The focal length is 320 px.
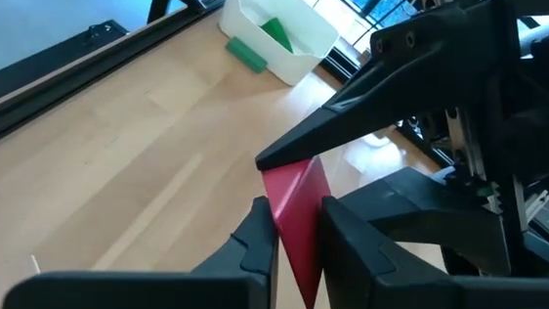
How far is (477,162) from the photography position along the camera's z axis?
0.13 metres

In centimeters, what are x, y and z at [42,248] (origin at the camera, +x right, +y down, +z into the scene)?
(-20.6, 8.4, 27.5)

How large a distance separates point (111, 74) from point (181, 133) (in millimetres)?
118

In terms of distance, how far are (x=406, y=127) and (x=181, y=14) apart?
0.51m

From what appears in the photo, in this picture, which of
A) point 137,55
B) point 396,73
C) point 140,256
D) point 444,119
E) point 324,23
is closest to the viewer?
point 396,73

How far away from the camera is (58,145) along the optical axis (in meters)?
0.33

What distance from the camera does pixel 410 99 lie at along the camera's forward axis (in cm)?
11.3

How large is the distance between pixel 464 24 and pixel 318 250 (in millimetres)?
86

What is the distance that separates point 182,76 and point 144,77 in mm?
57

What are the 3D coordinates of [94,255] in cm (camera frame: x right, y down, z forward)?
(-16.9, 9.5, 29.2)

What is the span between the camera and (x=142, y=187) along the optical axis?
0.35 m

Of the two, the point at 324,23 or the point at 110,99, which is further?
the point at 324,23

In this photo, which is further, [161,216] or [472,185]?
[161,216]

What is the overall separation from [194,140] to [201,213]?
0.10 metres

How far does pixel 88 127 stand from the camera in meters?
0.36

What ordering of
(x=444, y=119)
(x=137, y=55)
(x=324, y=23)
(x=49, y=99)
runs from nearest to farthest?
(x=444, y=119) < (x=49, y=99) < (x=137, y=55) < (x=324, y=23)

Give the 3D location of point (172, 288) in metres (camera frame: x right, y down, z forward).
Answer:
(-0.011, 0.015, 0.035)

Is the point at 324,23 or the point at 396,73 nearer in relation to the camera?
the point at 396,73

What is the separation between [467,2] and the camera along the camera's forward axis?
0.11 metres

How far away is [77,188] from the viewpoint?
1.037 feet

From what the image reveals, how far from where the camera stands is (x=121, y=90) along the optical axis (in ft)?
1.33

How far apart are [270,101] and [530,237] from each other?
17.36 inches

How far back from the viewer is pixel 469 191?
0.13 meters
